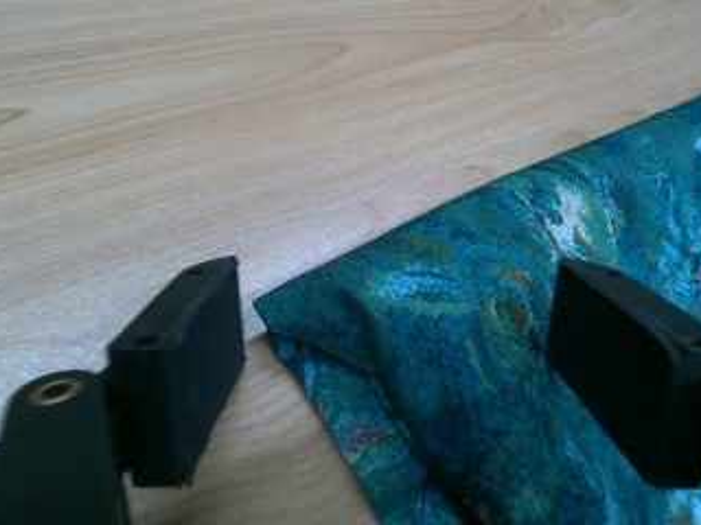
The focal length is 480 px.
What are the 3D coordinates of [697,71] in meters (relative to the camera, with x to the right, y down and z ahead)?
(0.160, -0.088, 0.217)

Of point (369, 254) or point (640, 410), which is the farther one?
point (369, 254)

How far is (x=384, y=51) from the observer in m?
0.167

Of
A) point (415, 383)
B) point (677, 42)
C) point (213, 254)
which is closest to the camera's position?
point (415, 383)

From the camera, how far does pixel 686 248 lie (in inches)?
5.75

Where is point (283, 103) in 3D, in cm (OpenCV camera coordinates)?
(-2.0, -4.8, 14.3)

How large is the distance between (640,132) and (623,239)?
4.7 cm

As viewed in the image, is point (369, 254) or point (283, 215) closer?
point (369, 254)

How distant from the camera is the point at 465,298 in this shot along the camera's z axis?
0.314ft

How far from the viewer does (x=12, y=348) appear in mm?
94

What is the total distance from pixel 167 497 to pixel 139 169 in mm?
77

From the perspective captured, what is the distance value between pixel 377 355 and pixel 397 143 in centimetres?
7.7

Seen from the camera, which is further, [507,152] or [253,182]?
[507,152]

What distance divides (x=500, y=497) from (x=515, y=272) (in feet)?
0.155

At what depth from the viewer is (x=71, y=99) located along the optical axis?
4.92 inches

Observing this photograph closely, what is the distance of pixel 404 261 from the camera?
9.8 cm

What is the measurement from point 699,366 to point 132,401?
76 millimetres

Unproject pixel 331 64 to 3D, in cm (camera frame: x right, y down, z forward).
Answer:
(-0.6, -6.5, 15.7)

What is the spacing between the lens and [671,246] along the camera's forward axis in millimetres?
143

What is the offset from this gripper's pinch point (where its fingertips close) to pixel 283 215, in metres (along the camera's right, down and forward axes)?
(-0.027, -0.020, 0.011)

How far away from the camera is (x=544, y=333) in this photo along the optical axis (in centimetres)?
9.7

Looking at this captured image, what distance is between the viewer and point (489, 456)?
0.279ft

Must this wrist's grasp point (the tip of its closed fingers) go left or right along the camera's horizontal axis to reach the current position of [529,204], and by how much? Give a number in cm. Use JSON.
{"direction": "right", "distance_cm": 3.7}

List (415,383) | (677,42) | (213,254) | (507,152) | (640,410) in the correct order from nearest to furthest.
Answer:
(640,410) < (415,383) < (213,254) < (507,152) < (677,42)

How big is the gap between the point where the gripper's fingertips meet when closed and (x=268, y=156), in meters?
0.053

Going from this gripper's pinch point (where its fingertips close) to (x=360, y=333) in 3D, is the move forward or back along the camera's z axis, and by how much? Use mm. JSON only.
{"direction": "back", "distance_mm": 18}

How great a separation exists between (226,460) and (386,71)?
0.130 meters
